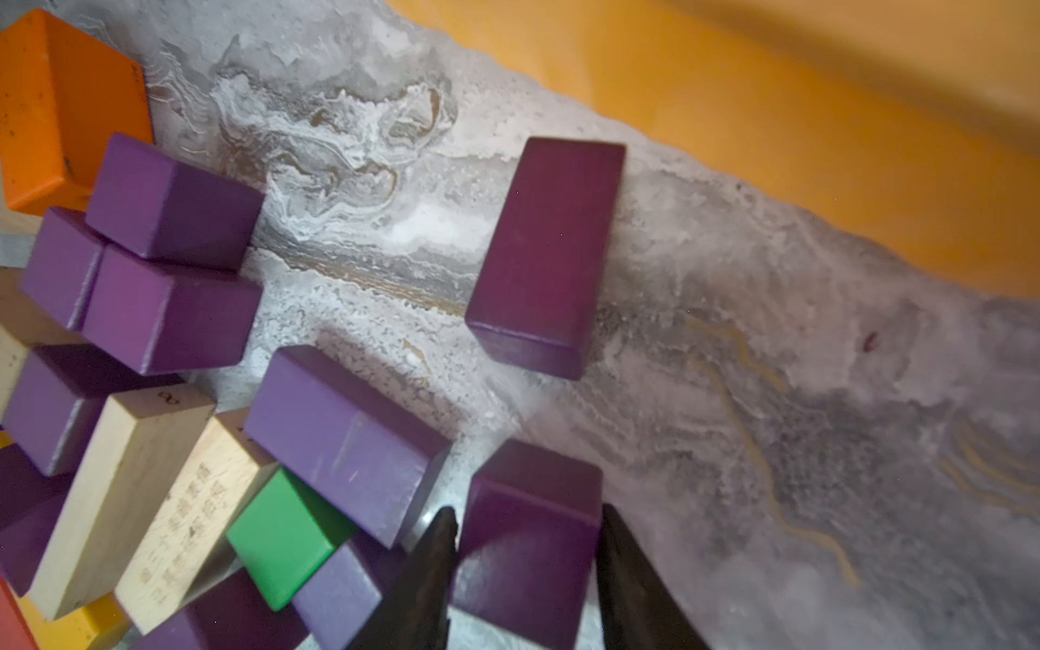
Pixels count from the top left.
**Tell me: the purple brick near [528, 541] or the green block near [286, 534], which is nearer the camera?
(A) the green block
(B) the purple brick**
B

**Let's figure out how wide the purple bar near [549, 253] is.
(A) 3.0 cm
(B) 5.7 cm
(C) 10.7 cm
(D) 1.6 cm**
A

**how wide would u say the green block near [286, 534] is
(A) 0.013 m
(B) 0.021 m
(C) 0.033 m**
C

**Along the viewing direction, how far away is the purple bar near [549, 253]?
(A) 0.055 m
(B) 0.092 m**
B

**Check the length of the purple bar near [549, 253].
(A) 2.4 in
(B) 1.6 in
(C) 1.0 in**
A

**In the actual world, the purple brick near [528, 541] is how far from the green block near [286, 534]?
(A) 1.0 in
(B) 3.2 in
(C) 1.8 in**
B

